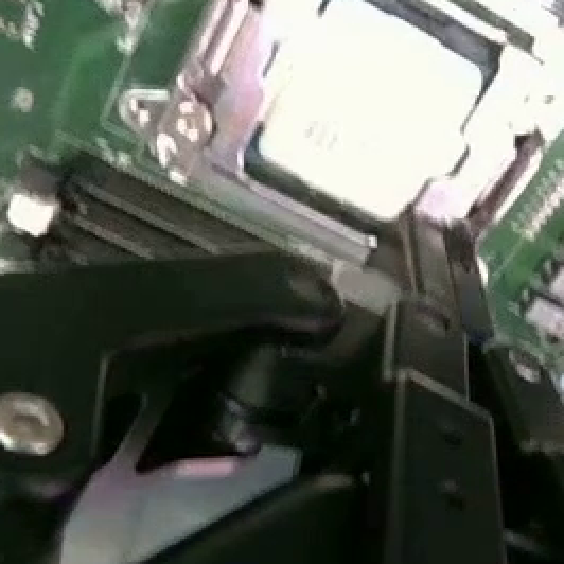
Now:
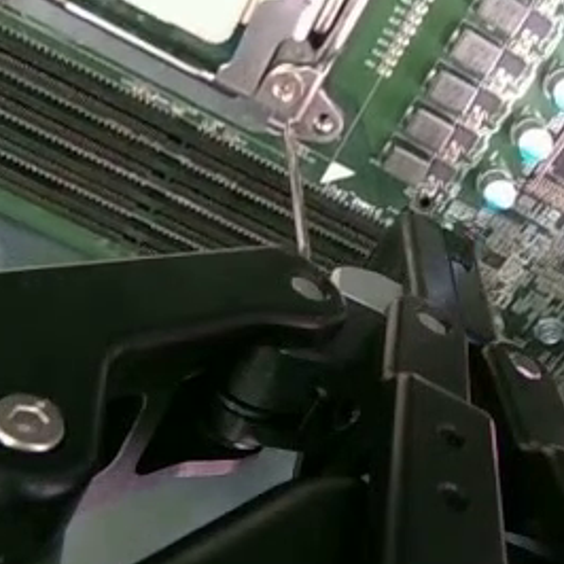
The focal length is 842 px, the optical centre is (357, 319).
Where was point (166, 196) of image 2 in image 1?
hidden
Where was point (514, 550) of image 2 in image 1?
on the gripper
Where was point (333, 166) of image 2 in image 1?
hidden
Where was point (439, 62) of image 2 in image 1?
out of view
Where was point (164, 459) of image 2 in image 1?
on the gripper
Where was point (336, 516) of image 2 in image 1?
on the gripper
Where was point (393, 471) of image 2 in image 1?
on the gripper
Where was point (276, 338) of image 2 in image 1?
on the gripper
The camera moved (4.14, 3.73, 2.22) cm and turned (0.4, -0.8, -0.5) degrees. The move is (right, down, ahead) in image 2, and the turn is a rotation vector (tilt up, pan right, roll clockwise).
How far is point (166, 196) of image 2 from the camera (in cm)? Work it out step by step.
In image 1: hidden, so can't triangulate
Depth ≈ 21.1 cm
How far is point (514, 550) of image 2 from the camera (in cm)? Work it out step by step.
In image 1: it moves with the camera, so can't triangulate
Depth ≈ 9.1 cm
